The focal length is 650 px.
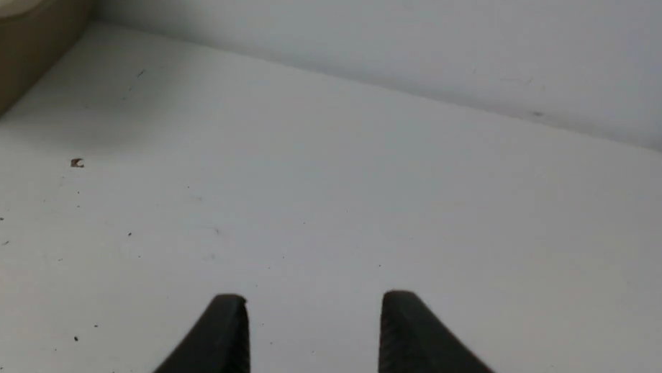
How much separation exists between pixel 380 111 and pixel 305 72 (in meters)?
0.078

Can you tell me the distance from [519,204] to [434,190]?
63 mm

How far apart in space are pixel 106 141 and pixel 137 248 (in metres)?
0.104

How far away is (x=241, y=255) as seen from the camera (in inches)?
14.50

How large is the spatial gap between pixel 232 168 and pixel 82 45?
0.191 m

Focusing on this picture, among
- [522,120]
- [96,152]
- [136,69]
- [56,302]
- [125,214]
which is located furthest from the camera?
[522,120]

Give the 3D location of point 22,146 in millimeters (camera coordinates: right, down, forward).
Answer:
(-193, -25, 400)

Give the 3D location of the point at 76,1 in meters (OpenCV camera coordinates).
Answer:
(-0.185, -0.134, 0.465)

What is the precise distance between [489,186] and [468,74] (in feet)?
0.429

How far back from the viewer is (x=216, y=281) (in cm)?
34.8

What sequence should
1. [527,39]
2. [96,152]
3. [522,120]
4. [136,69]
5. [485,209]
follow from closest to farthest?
[96,152], [485,209], [136,69], [527,39], [522,120]

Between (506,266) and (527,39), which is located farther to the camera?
(527,39)

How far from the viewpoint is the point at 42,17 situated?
0.404m

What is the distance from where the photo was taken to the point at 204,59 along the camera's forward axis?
54.7 cm

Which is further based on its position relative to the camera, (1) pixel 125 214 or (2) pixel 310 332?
(1) pixel 125 214

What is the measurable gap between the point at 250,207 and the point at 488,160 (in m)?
0.209

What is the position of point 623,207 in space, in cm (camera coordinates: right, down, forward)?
(22.1, 1.5, 51.0)

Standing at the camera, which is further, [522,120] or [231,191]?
[522,120]

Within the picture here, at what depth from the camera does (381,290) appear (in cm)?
37.4

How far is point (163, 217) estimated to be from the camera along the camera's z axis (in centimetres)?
37.9

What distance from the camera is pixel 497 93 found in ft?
1.915

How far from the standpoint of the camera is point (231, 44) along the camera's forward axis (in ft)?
1.882

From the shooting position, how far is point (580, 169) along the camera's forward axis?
0.541 m
